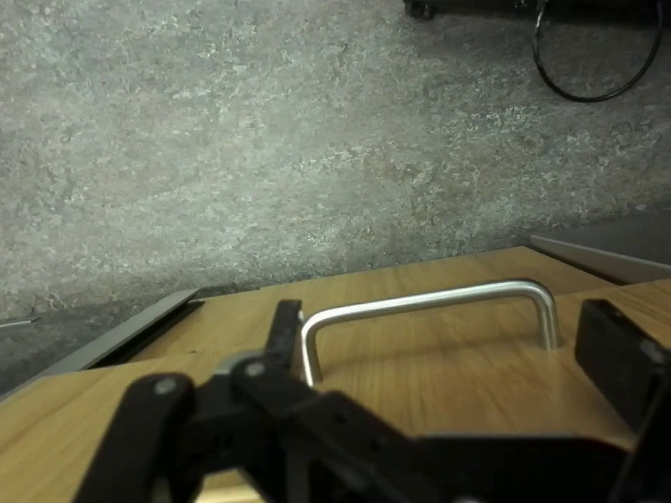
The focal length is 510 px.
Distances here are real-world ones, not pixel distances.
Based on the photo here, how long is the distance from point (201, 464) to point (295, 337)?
3.7cm

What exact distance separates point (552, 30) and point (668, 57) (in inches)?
8.05

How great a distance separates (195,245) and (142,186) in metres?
0.15

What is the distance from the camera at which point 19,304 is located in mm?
1042

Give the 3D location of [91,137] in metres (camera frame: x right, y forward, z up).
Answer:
(-0.468, 0.986, 0.218)

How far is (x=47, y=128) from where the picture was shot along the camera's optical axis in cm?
99.1

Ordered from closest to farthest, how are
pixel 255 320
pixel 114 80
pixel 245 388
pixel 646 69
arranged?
pixel 245 388, pixel 255 320, pixel 646 69, pixel 114 80

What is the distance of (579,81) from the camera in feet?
2.96

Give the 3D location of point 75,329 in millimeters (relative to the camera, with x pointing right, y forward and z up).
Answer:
(-364, 720, -109)

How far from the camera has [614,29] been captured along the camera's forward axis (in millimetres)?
885

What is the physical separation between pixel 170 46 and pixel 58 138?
0.931ft

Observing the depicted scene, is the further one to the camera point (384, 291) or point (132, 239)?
point (132, 239)

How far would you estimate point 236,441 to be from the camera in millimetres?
115

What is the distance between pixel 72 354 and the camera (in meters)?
0.56

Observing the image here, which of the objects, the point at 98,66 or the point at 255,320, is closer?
the point at 255,320

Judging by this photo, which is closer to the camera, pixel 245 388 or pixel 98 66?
pixel 245 388

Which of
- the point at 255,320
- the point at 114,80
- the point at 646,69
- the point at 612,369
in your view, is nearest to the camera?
the point at 612,369

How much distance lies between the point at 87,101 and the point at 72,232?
25.4 cm

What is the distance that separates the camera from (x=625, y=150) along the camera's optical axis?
913 mm

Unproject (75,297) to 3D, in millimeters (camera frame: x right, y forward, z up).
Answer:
(-520, 1031, -93)

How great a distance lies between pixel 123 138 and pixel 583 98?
84.7 cm

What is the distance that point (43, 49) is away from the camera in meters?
0.98

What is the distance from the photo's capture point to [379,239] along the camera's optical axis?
38.05 inches
